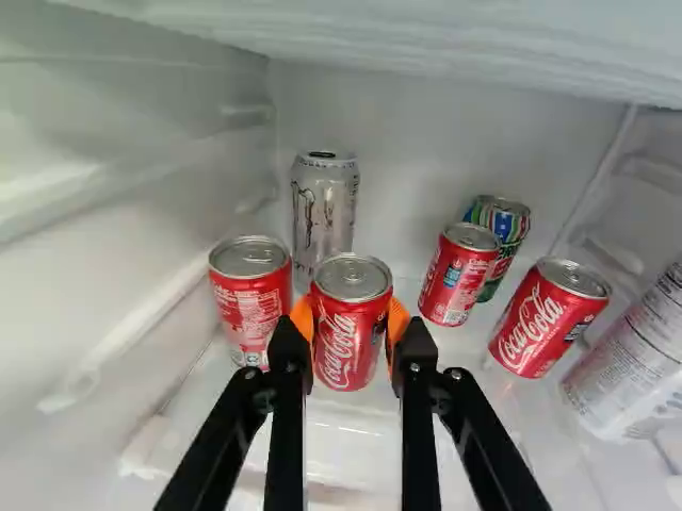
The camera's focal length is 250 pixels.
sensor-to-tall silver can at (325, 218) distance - 9.2 inches
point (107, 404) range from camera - 5.5 inches
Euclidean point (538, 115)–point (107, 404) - 16.3 inches
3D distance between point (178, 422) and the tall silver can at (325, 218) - 7.6 inches
